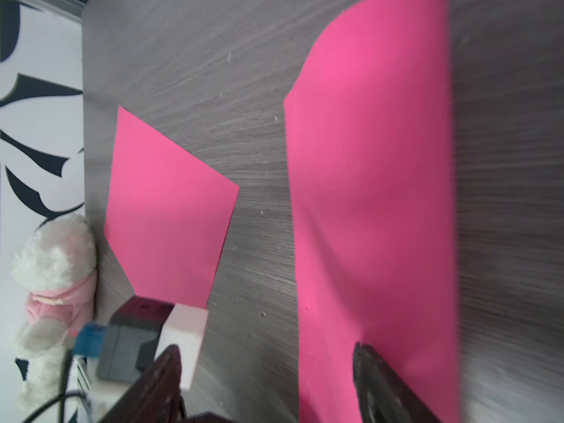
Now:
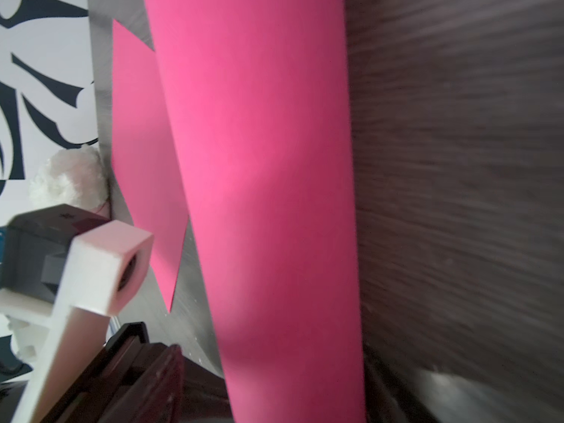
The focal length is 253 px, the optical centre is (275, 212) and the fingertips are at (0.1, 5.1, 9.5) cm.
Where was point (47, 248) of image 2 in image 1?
[142, 337]
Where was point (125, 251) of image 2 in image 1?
[202, 329]
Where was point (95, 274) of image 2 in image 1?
[181, 353]
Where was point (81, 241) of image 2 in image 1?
[169, 326]
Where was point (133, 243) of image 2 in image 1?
[203, 321]
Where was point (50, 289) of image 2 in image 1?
[140, 372]
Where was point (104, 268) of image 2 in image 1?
[188, 347]
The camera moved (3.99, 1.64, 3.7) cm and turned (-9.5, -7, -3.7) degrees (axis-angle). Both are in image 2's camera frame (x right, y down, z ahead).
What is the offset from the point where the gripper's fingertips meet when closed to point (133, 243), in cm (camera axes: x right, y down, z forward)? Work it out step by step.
Match in image 1: (203, 321)
Lens distortion: small
With the camera's turn undone = (203, 321) rotated by (9.5, 7, 3.7) degrees = (233, 269)
Shift in x = 233 - 133 = 100 px
Pixels from centre = 233 - 275 = -42 px
Depth = (focal length * move right - pixels from centre * move ahead) / shift = (253 * 3.99 - (-42) * 3.7) / 100 = (1009.47 - (-155.4)) / 100 = 1164.87 / 100 = 11.6 cm
Right of the camera = (x - centre x) * depth / focal length = (133 - 275) * 11.6 / 253 = -6.5 cm
Down from the camera = (y - centre y) * depth / focal length = (243 - 212) * 11.6 / 253 = 1.4 cm
Offset = (right, down, depth) - fingertips = (-6.5, 1.4, 11.6) - (0.1, 5.1, 9.5) = (-6.6, -3.7, 2.1) cm
Is that point where the fingertips would close? no
